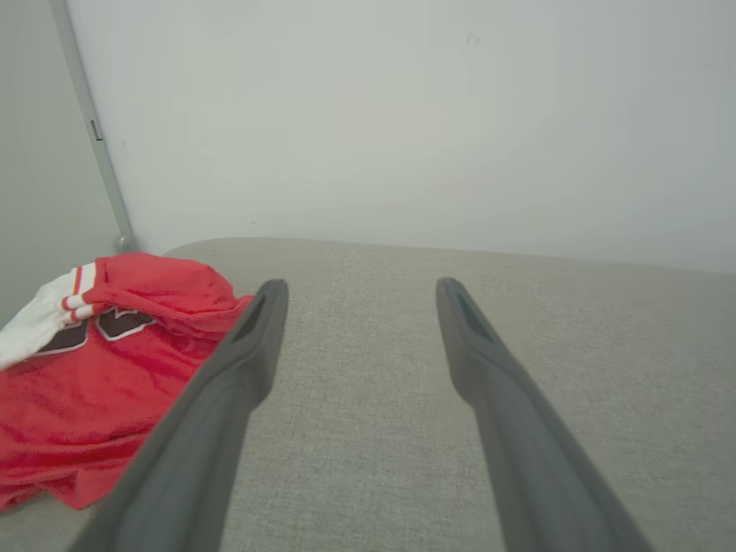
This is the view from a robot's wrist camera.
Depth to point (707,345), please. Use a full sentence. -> Judging by eye, point (707,345) is 31.2 cm from the camera.
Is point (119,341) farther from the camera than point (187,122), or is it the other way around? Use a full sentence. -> Seen from the camera, of point (119,341) and point (187,122) the further one is point (187,122).
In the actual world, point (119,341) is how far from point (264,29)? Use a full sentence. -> The distance from point (119,341) to point (264,29) is 53.3 cm.
